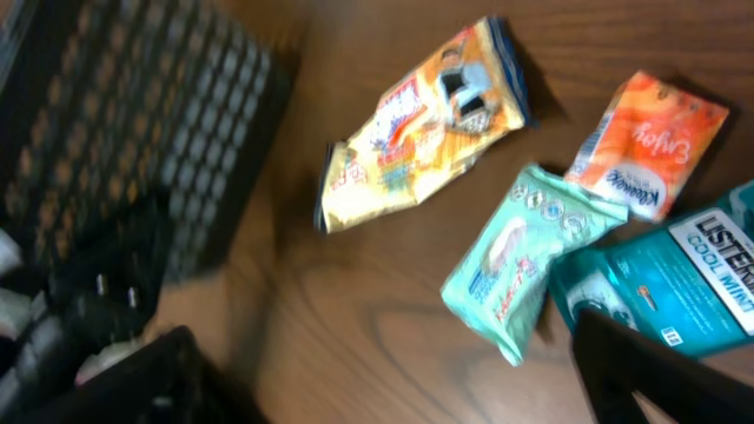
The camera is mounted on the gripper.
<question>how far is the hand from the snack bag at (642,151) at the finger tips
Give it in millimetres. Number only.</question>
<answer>204</answer>
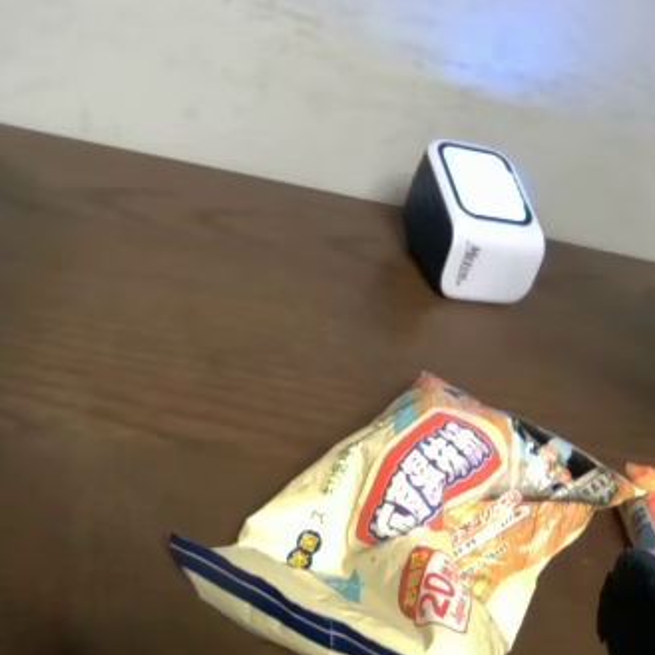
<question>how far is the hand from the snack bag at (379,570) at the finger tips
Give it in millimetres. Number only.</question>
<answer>170</answer>
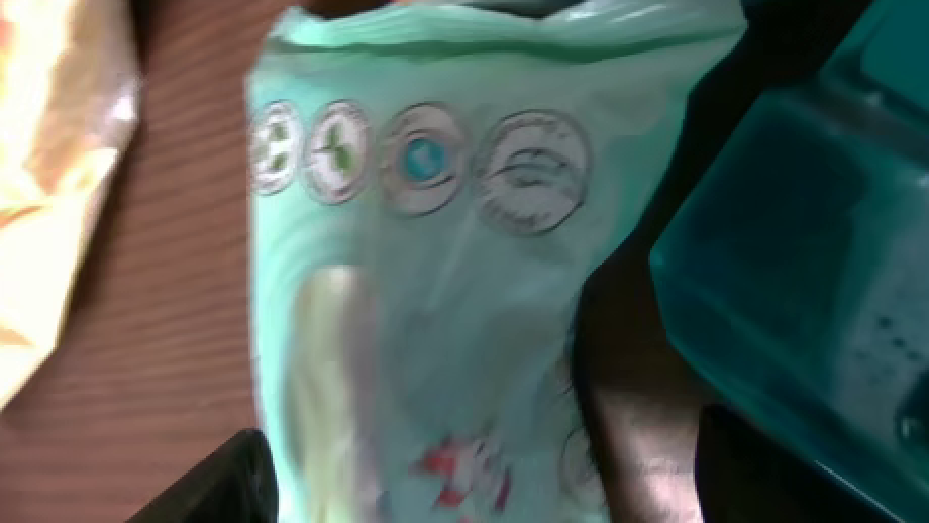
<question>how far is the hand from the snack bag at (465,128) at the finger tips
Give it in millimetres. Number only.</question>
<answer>51</answer>
